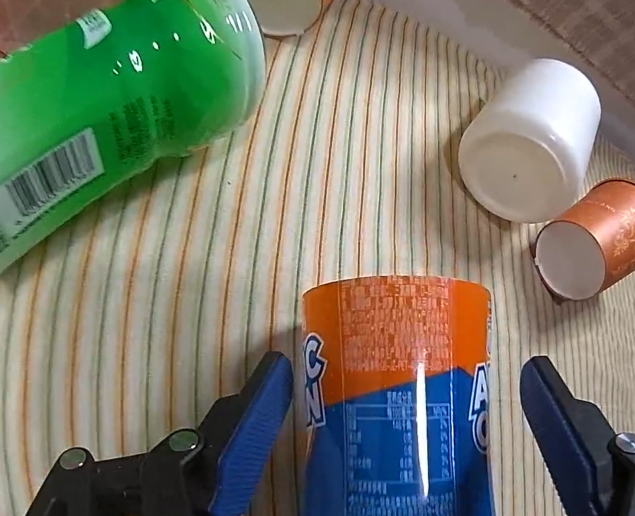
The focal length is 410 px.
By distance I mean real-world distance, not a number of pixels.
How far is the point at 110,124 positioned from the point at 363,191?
0.123m

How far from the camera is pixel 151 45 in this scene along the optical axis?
100 mm

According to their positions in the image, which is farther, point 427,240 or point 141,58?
point 427,240

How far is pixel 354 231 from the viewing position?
18.3 centimetres

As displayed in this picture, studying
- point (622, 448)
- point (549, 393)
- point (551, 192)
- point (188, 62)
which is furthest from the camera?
point (551, 192)

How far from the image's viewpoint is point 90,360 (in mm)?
123

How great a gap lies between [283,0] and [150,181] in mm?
106

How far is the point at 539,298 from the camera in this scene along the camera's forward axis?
0.745ft

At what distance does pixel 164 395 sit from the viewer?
13.0 cm

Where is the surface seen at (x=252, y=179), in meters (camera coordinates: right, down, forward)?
(-0.028, -0.033, 0.170)

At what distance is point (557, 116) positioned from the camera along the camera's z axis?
0.173m

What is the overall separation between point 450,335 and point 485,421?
0.100ft

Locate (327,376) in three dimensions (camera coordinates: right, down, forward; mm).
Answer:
(2, 33, 111)

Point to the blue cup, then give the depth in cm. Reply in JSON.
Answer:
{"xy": [401, 473], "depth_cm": 9.3}

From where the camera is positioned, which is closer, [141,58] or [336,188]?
[141,58]

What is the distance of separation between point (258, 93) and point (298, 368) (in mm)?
101

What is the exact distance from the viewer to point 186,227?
0.152 meters

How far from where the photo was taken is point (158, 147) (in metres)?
0.121
